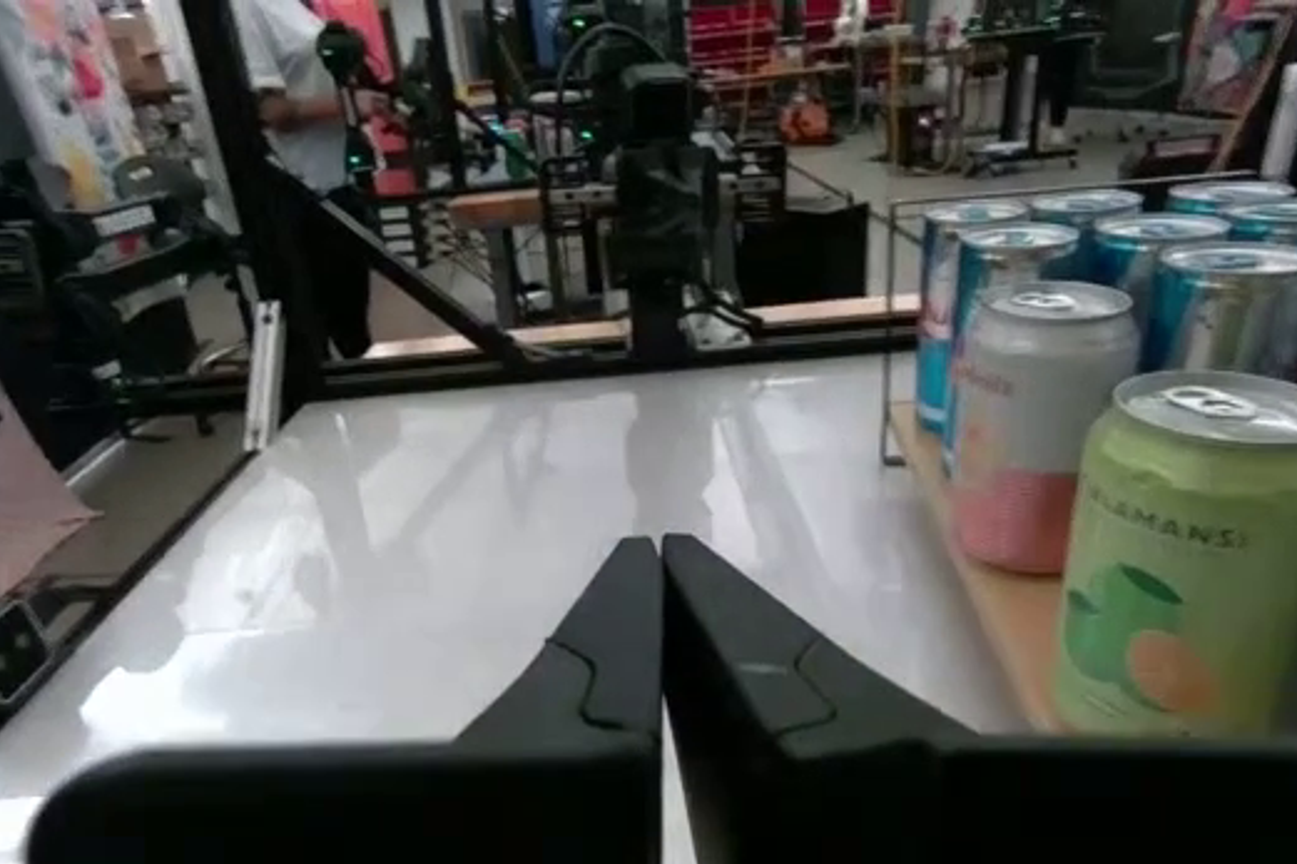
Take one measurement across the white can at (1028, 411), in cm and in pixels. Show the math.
Real span ≈ 13.2 cm
Edges: (975, 555), (1077, 282)
Span in the image = sqrt((1077 - 975)^2 + (555 - 282)^2) = 291 px
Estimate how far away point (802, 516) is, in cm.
51.1
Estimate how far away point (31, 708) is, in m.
0.433
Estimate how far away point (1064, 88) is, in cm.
497.7
